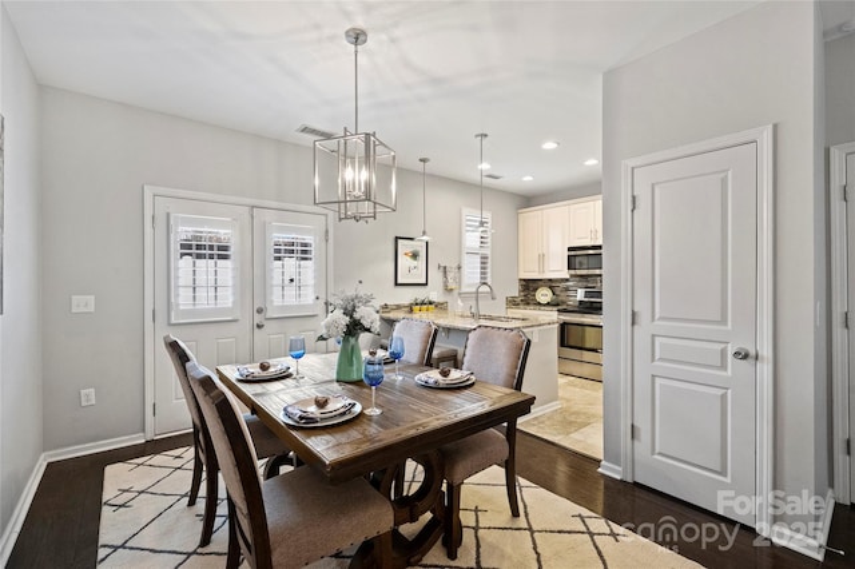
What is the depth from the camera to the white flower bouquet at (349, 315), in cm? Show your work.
Edge pixels: (321, 323), (379, 323)
Real size parallel to the image plane ≈ 31.1 cm
Size in the image = 379 − 321 = 58 px
Focal length ≈ 400 px
Distance = focal length × real size / size in the image = 400 × 31.1 / 58 = 214.5 cm
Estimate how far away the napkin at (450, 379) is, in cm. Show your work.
Edge pixels: (414, 378), (474, 377)
Real size parallel to the image plane ≈ 33.2 cm
Size in the image = √((474 − 414)² + (378 − 377)²) = 60 px
Distance = focal length × real size / size in the image = 400 × 33.2 / 60 = 221.3 cm
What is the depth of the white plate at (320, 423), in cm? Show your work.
Edge pixels: (281, 421), (362, 409)
Real size parallel to the image plane ≈ 33.1 cm
Size in the image = √((362 − 281)² + (421 − 409)²) = 82 px
Distance = focal length × real size / size in the image = 400 × 33.1 / 82 = 161.5 cm
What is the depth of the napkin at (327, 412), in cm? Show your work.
Edge pixels: (282, 413), (358, 403)
Real size parallel to the image plane ≈ 31.2 cm
Size in the image = √((358 − 282)² + (413 − 403)²) = 77 px
Distance = focal length × real size / size in the image = 400 × 31.2 / 77 = 162.1 cm
